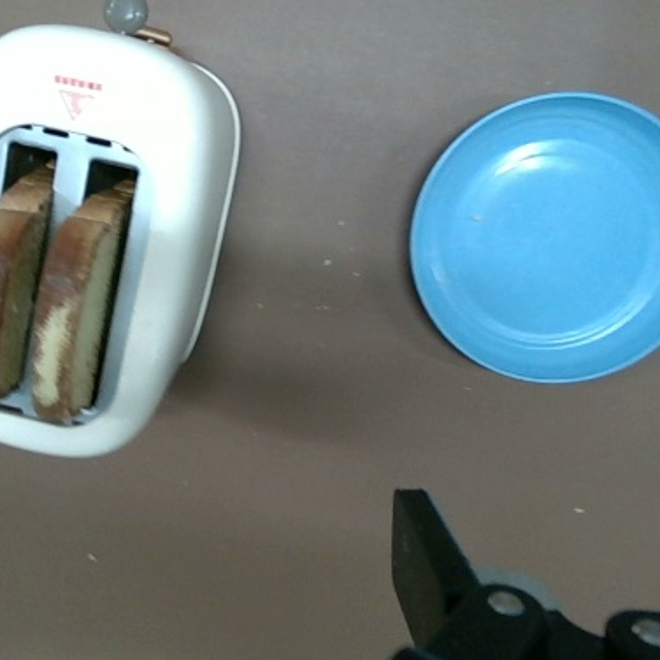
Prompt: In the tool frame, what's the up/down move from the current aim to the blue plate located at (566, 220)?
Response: 5.3 centimeters up

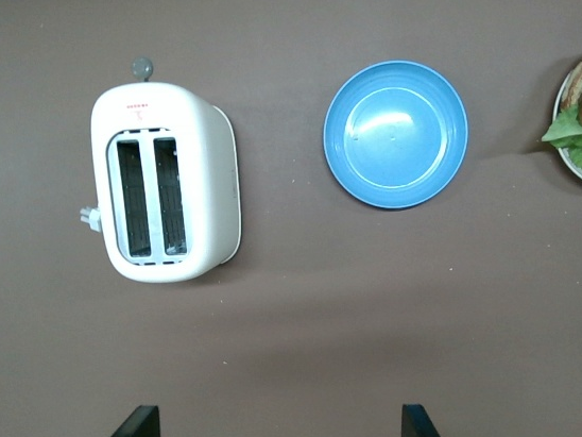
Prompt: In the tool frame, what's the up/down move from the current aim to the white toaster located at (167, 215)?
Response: 8.4 centimeters up

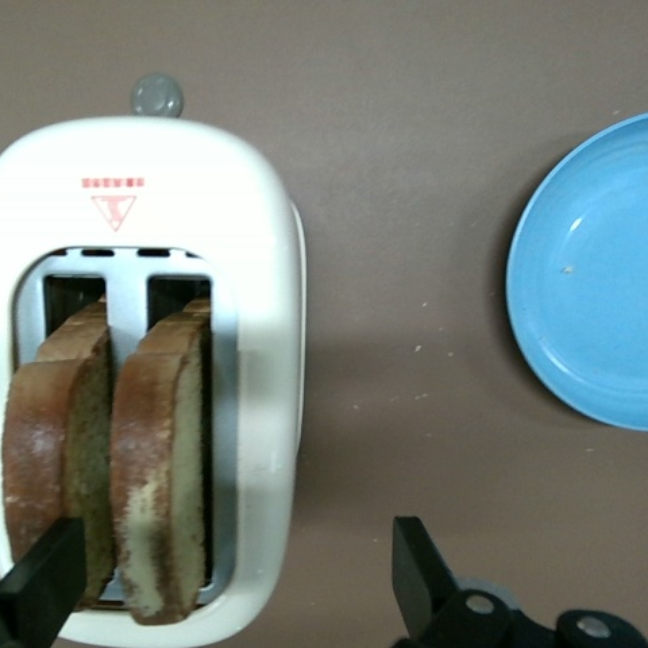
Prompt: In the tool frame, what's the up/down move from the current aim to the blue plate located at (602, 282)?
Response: 7.7 centimeters up

